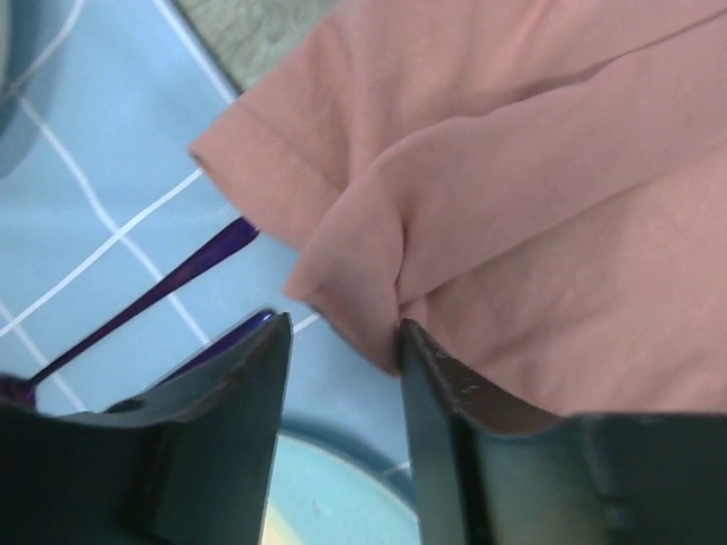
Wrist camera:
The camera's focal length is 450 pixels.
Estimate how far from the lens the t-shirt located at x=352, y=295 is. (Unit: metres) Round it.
I'd estimate 0.14 metres.
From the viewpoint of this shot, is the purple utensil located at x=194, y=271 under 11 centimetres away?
No
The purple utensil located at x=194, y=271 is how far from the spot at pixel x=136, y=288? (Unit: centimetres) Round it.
~3 centimetres
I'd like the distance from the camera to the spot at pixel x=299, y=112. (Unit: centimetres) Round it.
About 18 centimetres from the camera.
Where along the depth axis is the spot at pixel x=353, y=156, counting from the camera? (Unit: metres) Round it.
Estimated at 0.17 metres.
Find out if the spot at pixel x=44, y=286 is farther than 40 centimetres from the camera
No
